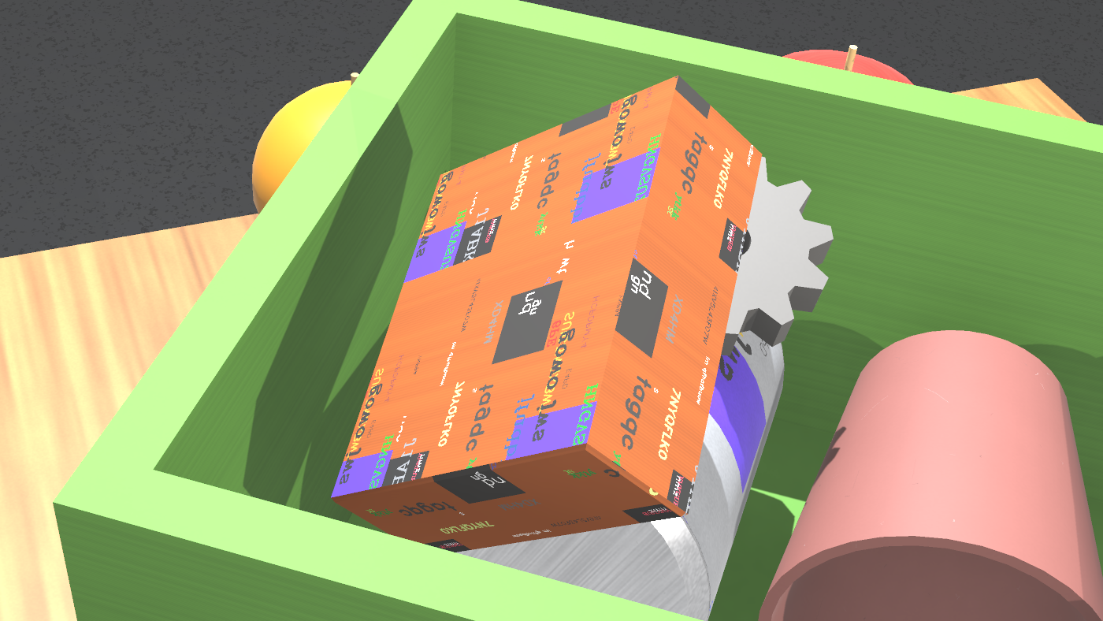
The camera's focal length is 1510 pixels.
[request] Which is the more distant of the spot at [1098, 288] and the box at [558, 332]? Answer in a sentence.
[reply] My answer is the spot at [1098, 288].
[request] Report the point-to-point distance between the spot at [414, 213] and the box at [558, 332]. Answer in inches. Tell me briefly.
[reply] About 5.5in, straight-line.
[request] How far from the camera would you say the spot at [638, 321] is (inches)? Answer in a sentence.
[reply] It's about 10.7in away.
